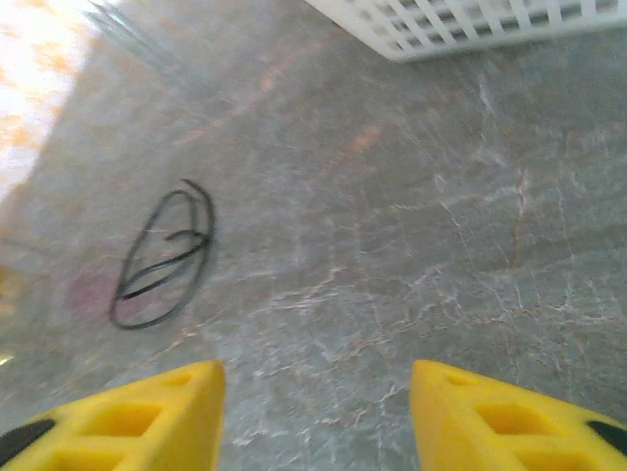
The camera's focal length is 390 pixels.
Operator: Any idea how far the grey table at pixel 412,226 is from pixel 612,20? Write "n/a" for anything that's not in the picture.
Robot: ~105 mm
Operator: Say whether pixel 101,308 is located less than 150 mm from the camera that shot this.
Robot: no
